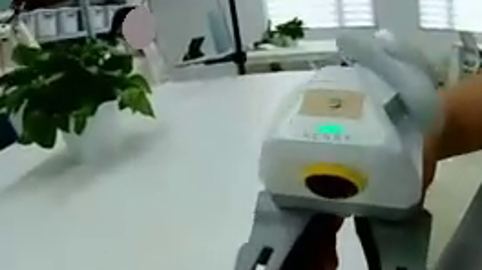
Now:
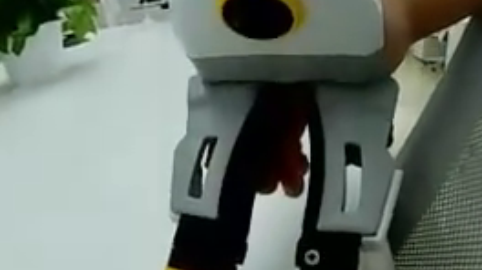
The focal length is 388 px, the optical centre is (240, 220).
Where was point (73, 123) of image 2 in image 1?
[148, 216]
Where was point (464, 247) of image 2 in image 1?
out of view
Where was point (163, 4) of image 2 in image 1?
[207, 61]
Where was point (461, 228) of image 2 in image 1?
out of view
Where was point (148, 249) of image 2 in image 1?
out of view
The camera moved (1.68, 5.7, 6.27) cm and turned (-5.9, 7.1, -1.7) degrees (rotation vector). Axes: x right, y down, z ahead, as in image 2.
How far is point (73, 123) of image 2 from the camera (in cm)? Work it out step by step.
Same point in image 1: (148, 216)
Lens distortion: too large to triangulate
Depth ≈ 43.8 cm
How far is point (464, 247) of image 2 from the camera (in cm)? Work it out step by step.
Same point in image 1: out of view, so can't triangulate
Depth ≈ 18.7 cm
